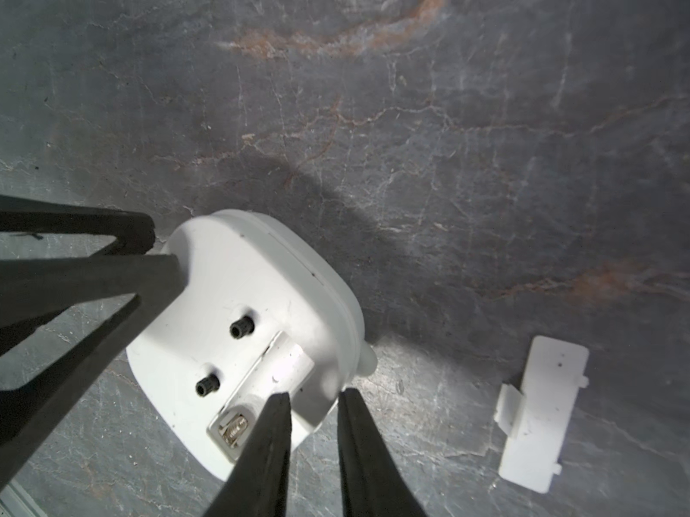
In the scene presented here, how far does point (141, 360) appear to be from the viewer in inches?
4.79

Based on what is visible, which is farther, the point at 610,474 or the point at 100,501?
the point at 100,501

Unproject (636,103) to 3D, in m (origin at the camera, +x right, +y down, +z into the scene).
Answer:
(0.094, -0.047, 0.104)

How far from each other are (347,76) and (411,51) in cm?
2.6

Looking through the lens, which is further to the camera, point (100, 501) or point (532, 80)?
point (100, 501)

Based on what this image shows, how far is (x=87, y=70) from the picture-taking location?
0.16 m

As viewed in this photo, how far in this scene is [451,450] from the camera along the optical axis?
0.437 feet

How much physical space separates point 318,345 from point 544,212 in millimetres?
94

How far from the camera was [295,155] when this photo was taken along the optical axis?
134mm

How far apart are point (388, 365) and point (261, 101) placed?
0.428 ft

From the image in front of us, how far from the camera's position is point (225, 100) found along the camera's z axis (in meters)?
0.14

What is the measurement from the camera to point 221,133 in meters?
0.14

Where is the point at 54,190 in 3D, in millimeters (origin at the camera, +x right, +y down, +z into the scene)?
(-202, -44, 178)

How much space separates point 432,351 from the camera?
13.0 centimetres

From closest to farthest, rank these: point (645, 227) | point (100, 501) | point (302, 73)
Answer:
point (645, 227), point (302, 73), point (100, 501)

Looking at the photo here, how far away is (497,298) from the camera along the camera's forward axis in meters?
0.12

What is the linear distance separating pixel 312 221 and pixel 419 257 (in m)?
0.05
